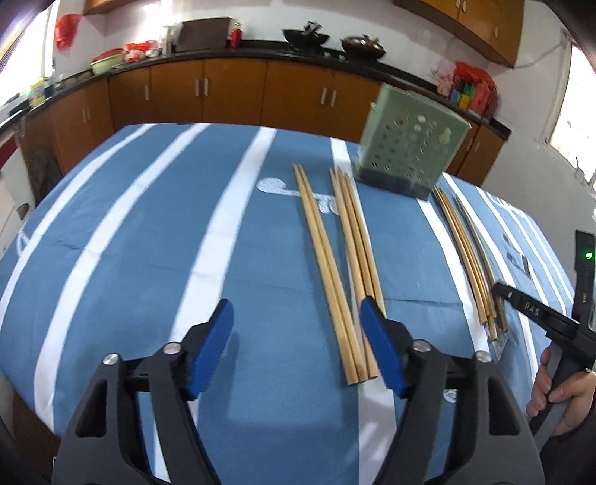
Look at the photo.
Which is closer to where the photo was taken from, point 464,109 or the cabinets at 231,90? the cabinets at 231,90
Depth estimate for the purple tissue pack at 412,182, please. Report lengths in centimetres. There isn't a purple tissue pack in this view.
